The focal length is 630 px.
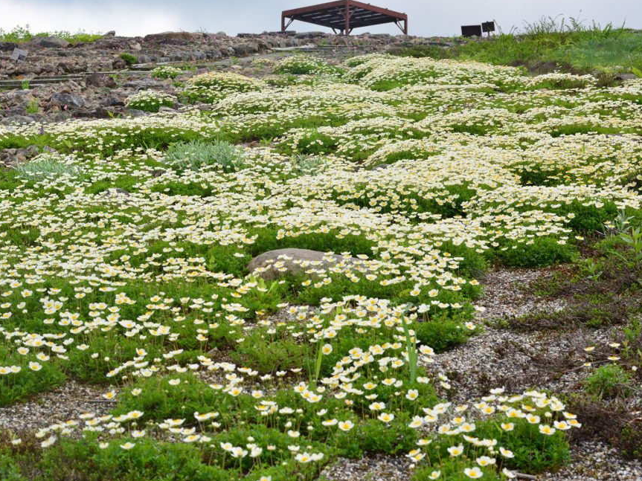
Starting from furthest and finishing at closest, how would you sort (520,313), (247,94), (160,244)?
(247,94) → (160,244) → (520,313)

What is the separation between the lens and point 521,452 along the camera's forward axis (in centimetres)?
489

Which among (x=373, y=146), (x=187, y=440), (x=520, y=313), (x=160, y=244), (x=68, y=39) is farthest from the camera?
(x=68, y=39)

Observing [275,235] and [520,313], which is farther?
[275,235]

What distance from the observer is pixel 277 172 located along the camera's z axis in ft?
46.8

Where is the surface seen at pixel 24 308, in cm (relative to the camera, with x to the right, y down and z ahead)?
(-360, 82, 755)

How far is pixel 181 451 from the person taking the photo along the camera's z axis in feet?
15.6

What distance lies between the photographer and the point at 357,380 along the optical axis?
19.7 ft

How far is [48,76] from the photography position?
26608 mm

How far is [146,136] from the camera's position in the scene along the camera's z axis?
1655 centimetres

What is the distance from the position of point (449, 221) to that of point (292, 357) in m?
4.91

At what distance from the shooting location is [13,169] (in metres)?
13.7

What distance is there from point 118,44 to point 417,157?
31107 millimetres

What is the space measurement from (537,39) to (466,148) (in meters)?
25.0

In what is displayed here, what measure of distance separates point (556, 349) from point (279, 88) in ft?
74.0

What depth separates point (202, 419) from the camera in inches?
202

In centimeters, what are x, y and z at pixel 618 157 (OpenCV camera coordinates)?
(597, -167, 1280)

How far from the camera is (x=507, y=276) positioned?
9.03m

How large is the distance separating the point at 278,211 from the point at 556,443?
6.94m

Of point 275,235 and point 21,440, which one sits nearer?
point 21,440

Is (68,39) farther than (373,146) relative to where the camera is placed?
Yes

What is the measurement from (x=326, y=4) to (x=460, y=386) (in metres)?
47.7

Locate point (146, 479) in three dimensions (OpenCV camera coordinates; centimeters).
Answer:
(-124, 170, 445)
